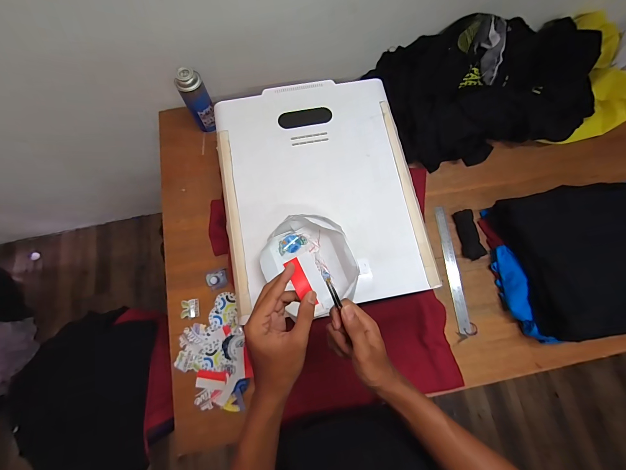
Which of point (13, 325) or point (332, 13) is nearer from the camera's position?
point (332, 13)

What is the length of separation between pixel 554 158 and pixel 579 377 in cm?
119.1

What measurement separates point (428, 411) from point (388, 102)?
624 mm

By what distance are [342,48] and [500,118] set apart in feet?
1.67

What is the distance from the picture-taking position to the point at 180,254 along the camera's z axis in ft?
2.36

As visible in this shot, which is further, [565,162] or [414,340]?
[565,162]

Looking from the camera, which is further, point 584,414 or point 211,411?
point 584,414

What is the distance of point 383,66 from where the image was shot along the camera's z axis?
2.804 ft

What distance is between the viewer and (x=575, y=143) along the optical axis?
0.83 metres

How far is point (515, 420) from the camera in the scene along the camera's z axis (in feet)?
4.38

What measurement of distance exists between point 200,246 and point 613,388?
1.95 m

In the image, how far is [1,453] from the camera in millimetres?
1214

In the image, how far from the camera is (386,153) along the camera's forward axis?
0.63 m

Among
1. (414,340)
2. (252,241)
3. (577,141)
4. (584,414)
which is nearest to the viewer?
(252,241)

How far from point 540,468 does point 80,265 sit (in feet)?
7.97

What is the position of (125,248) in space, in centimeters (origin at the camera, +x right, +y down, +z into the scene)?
(-99.3, 7.0, 152.9)

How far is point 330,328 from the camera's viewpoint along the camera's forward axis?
1.293 ft

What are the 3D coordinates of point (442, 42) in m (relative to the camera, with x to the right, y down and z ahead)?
(0.350, -0.520, 0.779)

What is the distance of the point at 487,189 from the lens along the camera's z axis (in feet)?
2.58

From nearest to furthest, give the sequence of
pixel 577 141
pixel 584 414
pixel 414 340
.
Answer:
pixel 414 340 → pixel 577 141 → pixel 584 414

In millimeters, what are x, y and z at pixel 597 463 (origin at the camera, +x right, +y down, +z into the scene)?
(1270, 1019, 1287)

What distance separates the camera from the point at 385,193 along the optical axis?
0.61 meters

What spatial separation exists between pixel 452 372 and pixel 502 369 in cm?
12.2
